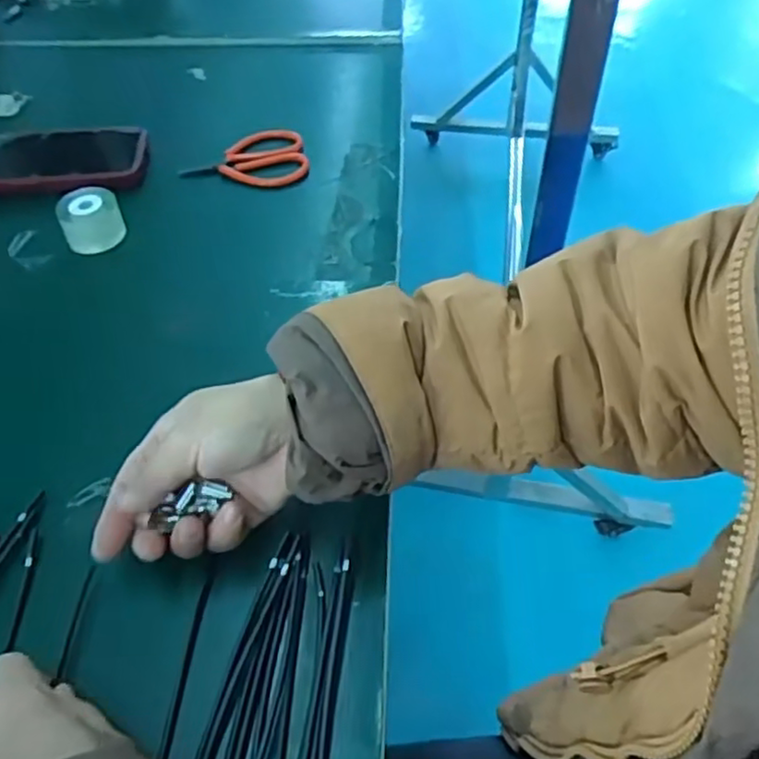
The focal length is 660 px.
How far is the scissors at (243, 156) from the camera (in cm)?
62.2
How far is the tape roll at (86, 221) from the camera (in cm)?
55.0
